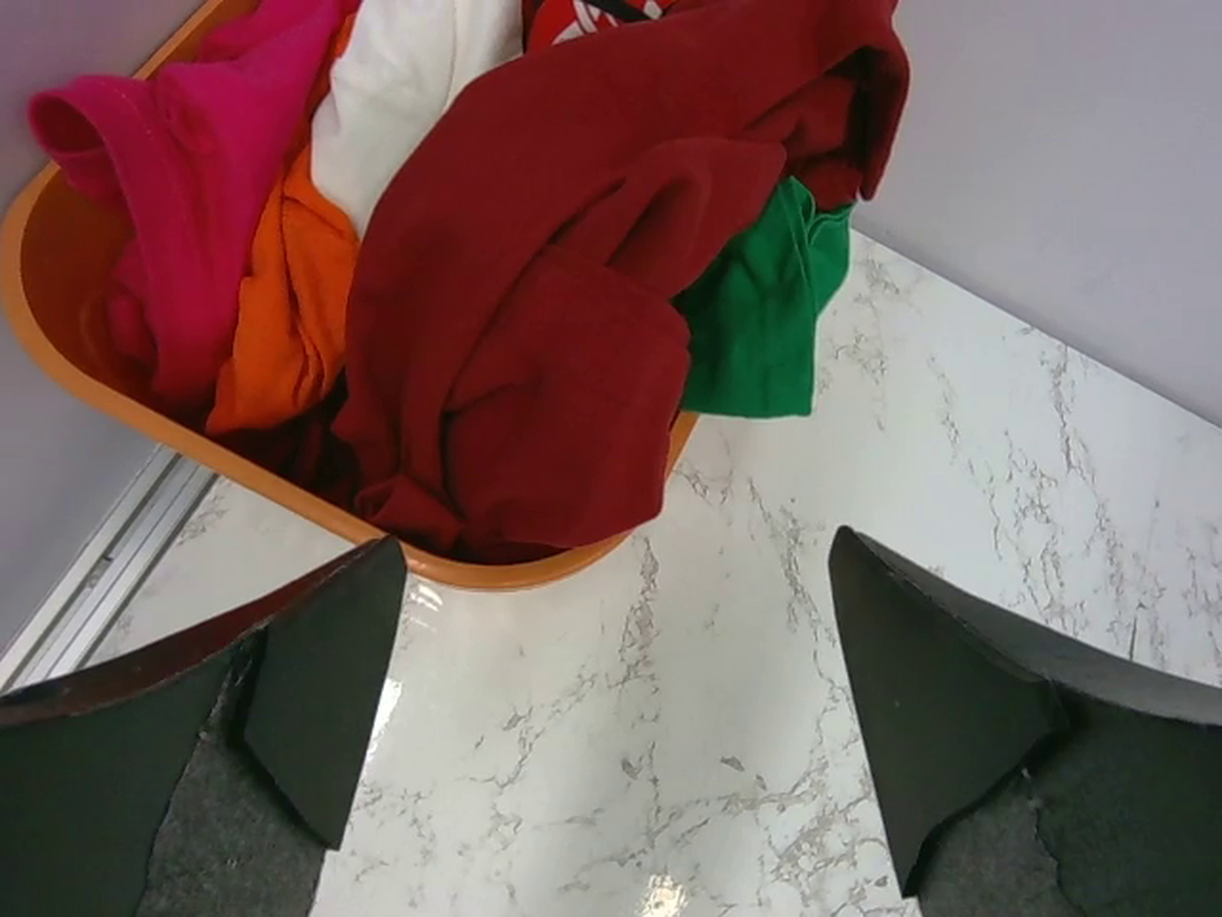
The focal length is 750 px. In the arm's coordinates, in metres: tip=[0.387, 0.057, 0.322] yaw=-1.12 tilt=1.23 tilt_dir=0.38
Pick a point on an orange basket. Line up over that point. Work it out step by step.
Orange basket: pixel (62, 243)
Where the gripper would land: (513, 671)
Gap right in the image: about -0.195 m
Gap up in the image: about 0.148 m
Image right, in the arm's axes = (cos(yaw), sin(yaw)) = (cos(-1.12), sin(-1.12)) = (0.436, -0.900)
Image up, in the arm's axes = (-sin(yaw), cos(yaw)) = (0.900, 0.436)
Move = gap right * image right + gap up * image up = -0.195 * (0.436, -0.900) + 0.148 * (0.900, 0.436) = (0.048, 0.240) m
Target = tip + move = (0.387, 0.057) + (0.048, 0.240) = (0.435, 0.297) m
Distance to move = sqrt(0.048^2 + 0.240^2) = 0.245 m
Lined up already (within 0.02 m)? 0.245 >= 0.02, so no
